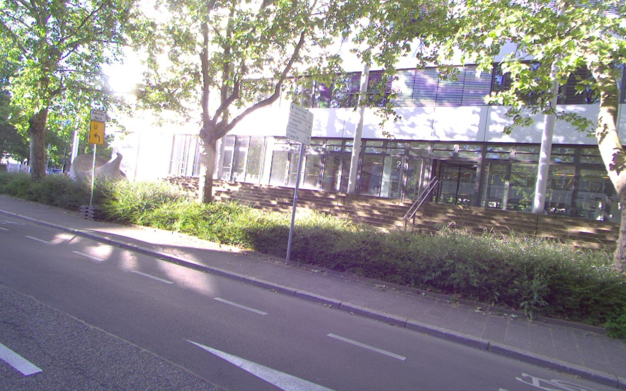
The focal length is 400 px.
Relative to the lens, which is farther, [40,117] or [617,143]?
[40,117]

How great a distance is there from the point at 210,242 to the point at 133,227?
3.17m

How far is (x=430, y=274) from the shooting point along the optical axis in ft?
26.1

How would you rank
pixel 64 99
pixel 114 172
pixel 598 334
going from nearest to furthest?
pixel 598 334 → pixel 114 172 → pixel 64 99

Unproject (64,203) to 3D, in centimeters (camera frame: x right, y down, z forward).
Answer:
(-914, 30, 1402)

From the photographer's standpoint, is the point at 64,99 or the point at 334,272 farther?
the point at 64,99

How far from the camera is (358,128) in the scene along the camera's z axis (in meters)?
18.6

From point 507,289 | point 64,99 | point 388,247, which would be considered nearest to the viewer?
point 507,289

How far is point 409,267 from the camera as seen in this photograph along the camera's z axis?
818 cm

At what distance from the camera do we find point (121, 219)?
12.3 metres

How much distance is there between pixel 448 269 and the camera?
7.75 meters

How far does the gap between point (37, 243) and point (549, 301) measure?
10.2 meters

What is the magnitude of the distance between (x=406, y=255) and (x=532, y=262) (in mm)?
2293

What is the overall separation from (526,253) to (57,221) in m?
12.4

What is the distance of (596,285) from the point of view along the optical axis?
22.0 ft

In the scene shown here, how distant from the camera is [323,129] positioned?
78.1ft

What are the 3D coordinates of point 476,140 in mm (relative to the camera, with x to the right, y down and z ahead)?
(7937, -2567, 19863)

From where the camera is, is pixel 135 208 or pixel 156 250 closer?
pixel 156 250

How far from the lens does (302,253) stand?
9397 mm

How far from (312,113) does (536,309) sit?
586 centimetres

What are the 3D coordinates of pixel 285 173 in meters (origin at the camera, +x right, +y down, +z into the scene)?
(-1.76, -1.32, 25.12)

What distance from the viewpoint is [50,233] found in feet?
32.0

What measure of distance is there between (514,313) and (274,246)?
5227 millimetres
